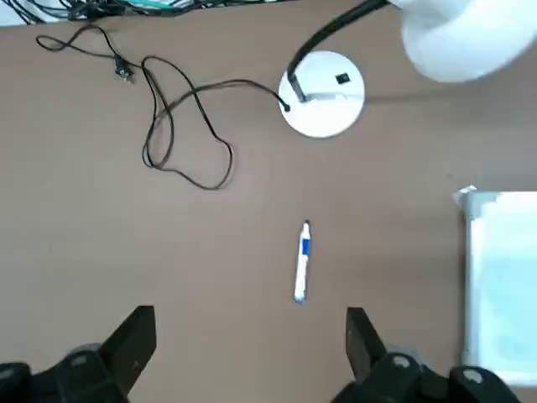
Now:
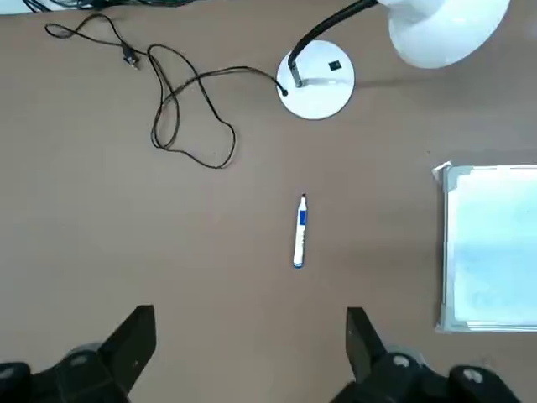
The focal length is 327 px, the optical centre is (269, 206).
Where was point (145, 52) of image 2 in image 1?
[139, 65]
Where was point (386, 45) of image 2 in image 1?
[400, 56]
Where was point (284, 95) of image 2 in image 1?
[287, 111]
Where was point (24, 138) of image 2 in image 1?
[13, 154]
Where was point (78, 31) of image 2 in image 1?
[70, 43]
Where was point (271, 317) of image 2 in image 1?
[269, 356]
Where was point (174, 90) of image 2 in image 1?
[168, 105]
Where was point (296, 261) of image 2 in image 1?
[298, 295]
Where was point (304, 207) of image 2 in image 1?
[307, 235]
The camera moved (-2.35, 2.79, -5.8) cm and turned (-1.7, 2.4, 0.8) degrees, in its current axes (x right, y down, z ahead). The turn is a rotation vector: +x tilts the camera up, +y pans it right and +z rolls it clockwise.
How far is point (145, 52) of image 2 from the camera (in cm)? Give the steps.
Match in image 1: (139, 65)
Lens distortion: small
Corrected for the turn = (139, 65) rotated by (1.7, -2.4, -0.8) degrees = (119, 53)
Parallax in x = 119 − 145 = -26 px
Pixels from centre = 119 − 269 = -150 px
Depth = (focal length × move right − pixels from centre × move ahead) / parallax = (327 × (-2.35) − (-150) × (-5.8)) / (-26) = (-768.45 − 870) / (-26) = -1638.45 / (-26) = 63.0 cm
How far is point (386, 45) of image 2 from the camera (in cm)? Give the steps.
Match in image 1: (400, 56)
Lens distortion: small
Corrected for the turn = (400, 56) rotated by (1.7, -2.4, -0.8) degrees = (384, 45)
Parallax in x = 384 − 386 = -2 px, too small to triangulate
Depth ≈ 58.3 cm
